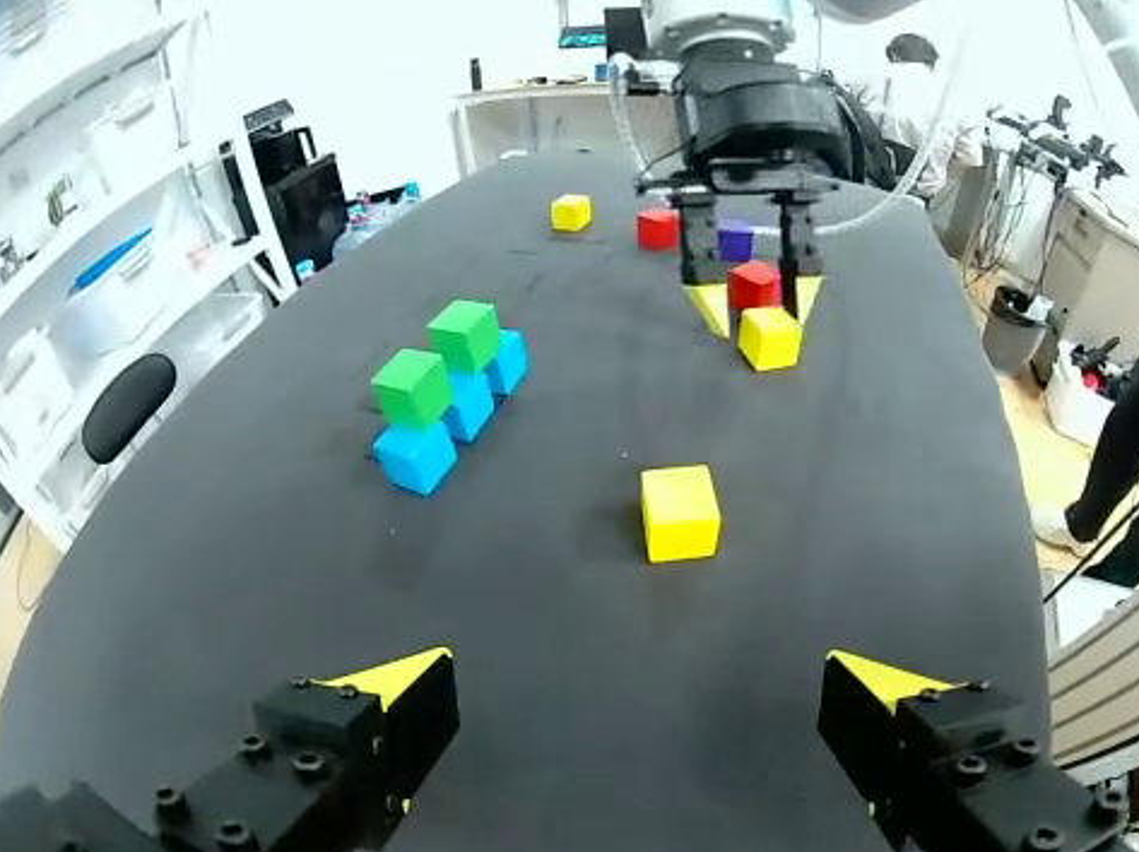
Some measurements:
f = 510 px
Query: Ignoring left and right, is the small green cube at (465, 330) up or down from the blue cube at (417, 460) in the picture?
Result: up
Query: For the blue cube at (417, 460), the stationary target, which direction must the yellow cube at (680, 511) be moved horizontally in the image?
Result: left
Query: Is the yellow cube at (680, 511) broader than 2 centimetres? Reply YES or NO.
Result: YES
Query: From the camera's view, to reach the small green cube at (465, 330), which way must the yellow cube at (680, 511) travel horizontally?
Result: left
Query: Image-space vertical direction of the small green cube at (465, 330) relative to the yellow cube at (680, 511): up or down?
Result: up
